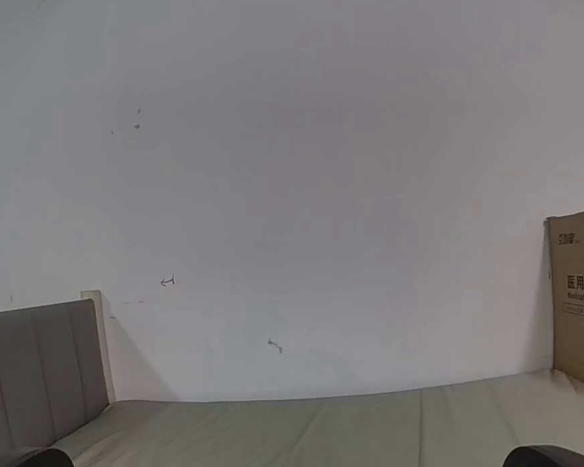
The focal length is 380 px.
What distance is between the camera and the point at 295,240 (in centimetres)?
114.8

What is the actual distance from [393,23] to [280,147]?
0.602 m

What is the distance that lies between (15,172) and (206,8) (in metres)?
0.990

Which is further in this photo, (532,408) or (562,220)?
(562,220)

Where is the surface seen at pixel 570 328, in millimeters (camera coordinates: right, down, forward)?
(857, 276, 944)

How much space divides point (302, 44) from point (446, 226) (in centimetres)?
76.2

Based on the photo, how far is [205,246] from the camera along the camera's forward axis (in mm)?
1175

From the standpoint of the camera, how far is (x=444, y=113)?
113.1cm

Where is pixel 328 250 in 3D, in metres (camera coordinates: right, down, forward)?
(0.111, 0.052, 1.135)

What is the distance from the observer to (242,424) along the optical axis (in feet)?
2.965

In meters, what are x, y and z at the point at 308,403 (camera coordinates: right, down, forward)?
(0.050, 0.496, 1.039)

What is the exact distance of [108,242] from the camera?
1210 mm

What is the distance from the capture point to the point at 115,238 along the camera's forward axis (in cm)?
120.9

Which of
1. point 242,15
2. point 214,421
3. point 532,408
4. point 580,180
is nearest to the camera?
point 532,408

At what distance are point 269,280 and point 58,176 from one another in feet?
2.913

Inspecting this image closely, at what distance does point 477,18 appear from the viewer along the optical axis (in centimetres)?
113.9

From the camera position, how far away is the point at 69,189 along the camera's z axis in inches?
48.89

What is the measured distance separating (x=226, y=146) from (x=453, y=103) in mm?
748

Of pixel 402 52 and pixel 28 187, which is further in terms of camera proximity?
pixel 28 187

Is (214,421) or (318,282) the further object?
(318,282)

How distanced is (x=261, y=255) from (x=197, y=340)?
34.0cm

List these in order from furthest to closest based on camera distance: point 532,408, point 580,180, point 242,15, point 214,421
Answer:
point 242,15 → point 580,180 → point 214,421 → point 532,408

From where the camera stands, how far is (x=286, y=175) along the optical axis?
1.167 m
